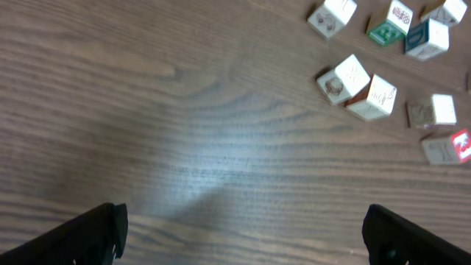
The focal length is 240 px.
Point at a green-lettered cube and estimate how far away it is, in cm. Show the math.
Pixel: (390, 22)
Edges: (376, 13), (406, 34)
Size in pixels = √((406 - 376)² + (34 - 13)²) = 37 px
Actual size ≈ 4.0 cm
Distance from the camera = focal length · actual size / size in pixels = 240 · 4.0 / 37 = 25.9 cm
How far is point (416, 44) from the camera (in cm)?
27.8
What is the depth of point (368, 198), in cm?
23.9
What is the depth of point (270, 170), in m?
0.212
